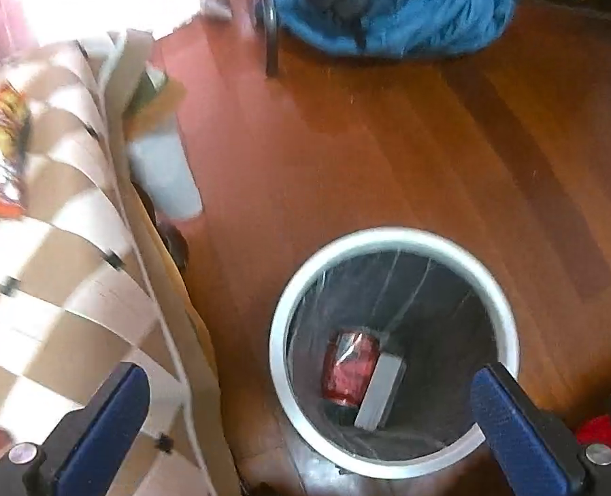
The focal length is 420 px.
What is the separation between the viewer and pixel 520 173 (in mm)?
777

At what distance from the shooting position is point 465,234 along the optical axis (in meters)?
0.72

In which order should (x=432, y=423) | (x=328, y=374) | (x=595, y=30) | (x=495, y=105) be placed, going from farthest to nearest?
(x=595, y=30), (x=495, y=105), (x=328, y=374), (x=432, y=423)

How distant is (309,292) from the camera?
16.16 inches

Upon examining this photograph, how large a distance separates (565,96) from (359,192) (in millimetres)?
673

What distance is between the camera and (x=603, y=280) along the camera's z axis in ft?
2.25

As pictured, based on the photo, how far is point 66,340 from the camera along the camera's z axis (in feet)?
0.67

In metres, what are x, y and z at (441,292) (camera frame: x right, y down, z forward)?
(0.156, 0.051, 0.458)

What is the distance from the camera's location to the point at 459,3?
2.351 feet

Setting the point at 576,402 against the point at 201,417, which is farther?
the point at 576,402

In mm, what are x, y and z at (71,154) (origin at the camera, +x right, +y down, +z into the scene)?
(-165, -65, 255)

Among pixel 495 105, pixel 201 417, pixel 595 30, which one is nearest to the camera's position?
pixel 201 417

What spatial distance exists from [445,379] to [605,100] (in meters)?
0.98

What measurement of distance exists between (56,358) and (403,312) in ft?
1.45

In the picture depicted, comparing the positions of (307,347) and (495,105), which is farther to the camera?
(495,105)

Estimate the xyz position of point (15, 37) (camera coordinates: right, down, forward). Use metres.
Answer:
(-0.679, -0.493, 0.709)

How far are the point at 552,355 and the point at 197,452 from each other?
649 millimetres

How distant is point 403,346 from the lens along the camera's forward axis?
588 mm

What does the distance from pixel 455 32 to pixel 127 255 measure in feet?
2.64

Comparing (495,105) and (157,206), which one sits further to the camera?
(495,105)

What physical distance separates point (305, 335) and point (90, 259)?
28.7 cm

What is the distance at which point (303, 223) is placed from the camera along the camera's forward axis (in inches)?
28.08

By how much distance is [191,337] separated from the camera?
29.5 cm
